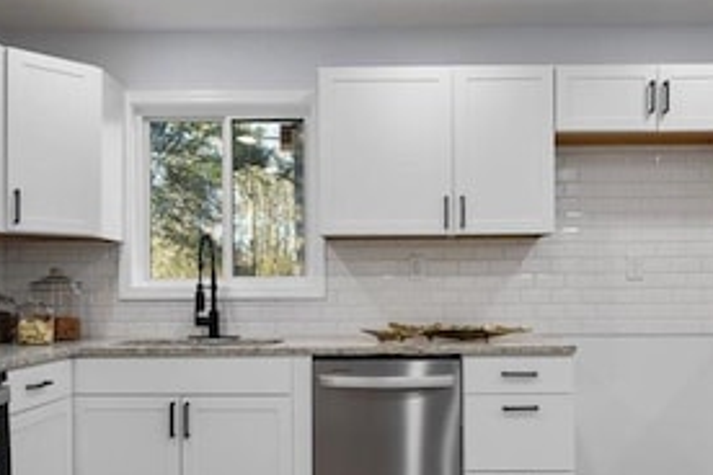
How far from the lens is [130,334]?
13.7 feet

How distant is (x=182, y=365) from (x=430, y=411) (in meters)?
1.02

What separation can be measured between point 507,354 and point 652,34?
186cm

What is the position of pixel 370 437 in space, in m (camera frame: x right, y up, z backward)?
(0.06, -0.82, -3.41)

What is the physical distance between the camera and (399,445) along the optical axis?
3411 mm

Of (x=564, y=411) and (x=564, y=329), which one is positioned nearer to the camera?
(x=564, y=411)

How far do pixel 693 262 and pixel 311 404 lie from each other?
205cm

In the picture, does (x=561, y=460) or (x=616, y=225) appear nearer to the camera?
(x=561, y=460)

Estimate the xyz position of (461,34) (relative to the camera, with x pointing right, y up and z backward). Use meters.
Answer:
(0.51, 0.98, -4.24)

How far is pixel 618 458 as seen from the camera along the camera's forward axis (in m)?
4.11

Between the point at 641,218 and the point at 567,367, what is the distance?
3.67 feet

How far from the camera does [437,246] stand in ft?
13.6

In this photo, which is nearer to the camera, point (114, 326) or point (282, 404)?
point (282, 404)

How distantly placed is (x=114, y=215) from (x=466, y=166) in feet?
5.46

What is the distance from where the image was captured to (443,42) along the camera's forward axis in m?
4.24

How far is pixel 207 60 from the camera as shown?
429 centimetres

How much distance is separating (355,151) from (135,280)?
4.19 ft

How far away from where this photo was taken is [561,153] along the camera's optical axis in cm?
421

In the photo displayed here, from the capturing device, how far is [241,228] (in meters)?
4.31

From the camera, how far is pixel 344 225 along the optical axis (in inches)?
153

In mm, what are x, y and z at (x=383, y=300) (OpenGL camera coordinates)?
(135, -316, -4166)
